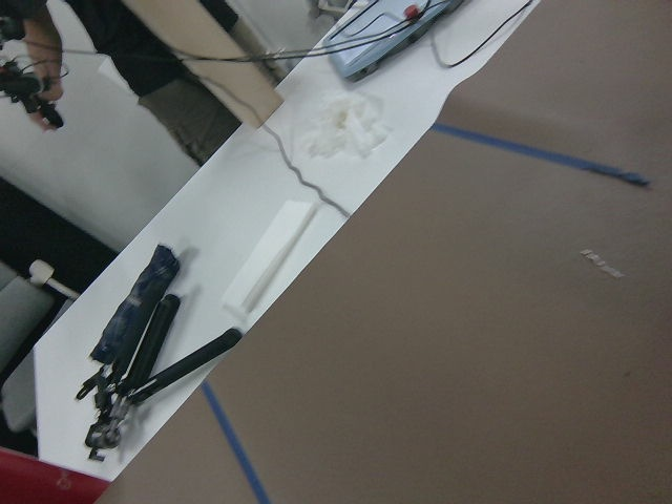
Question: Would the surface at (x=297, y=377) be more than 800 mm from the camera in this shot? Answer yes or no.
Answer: No.

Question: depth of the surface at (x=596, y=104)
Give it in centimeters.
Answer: 44.8 cm.

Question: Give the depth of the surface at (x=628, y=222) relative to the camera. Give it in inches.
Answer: 14.4 in.

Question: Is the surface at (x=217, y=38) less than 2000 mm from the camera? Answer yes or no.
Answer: Yes.

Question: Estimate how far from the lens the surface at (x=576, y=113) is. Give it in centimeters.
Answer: 45.5 cm.

